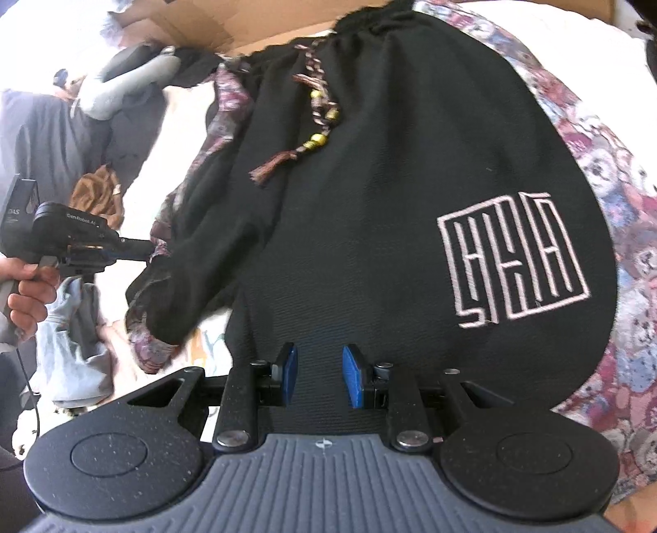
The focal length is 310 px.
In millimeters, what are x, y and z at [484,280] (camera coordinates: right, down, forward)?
(95, 1, 168)

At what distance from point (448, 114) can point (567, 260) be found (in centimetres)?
14.5

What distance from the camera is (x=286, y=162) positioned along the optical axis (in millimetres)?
282

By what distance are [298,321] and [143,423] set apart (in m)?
0.18

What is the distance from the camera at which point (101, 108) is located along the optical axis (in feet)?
1.52

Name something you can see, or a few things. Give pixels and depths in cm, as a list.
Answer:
- black shorts [410, 204]: 20.8 cm

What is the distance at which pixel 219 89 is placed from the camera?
0.33 meters

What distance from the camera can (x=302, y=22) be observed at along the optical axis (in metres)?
0.43

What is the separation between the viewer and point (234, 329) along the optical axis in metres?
0.25

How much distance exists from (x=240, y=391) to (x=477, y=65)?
28.3 cm

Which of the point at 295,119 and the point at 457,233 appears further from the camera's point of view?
the point at 295,119

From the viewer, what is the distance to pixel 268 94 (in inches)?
12.03

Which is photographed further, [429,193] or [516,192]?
[429,193]

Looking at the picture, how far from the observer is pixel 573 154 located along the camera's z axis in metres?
0.14

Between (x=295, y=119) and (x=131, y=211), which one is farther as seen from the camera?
(x=131, y=211)

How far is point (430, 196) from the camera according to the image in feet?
0.66

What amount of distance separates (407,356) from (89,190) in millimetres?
731

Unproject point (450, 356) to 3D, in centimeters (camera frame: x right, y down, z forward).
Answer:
(7.3, 4.7, 16.7)
